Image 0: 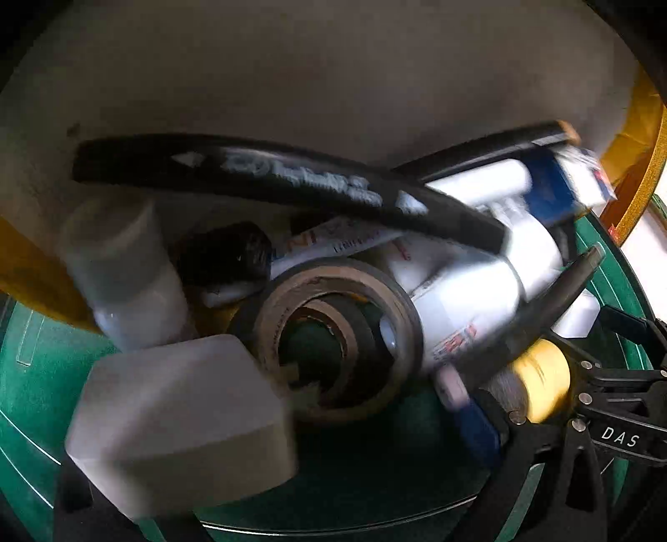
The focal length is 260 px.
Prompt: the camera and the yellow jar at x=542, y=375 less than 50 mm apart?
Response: no

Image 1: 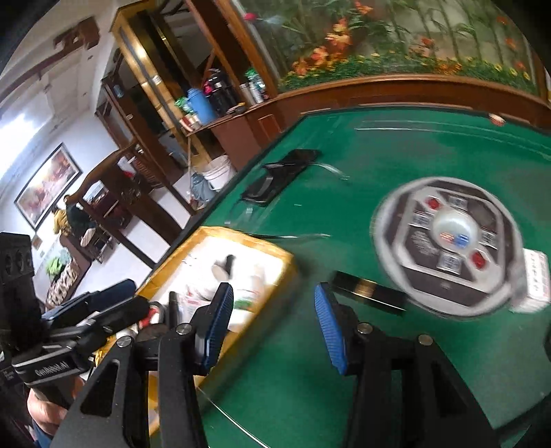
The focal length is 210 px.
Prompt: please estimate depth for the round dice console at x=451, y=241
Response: about 162 mm

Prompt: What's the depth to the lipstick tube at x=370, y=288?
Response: about 161 mm

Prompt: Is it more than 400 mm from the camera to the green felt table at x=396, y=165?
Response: no

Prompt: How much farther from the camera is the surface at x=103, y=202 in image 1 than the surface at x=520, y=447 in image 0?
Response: 2650 mm

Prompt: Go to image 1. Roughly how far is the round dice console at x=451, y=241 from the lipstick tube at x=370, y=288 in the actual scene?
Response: about 109 mm

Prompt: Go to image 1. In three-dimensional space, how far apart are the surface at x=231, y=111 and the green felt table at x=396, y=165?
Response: about 1419 mm

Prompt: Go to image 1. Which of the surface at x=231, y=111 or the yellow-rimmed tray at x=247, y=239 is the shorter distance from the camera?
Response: the yellow-rimmed tray at x=247, y=239

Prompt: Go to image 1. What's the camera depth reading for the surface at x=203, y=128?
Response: about 1563 mm

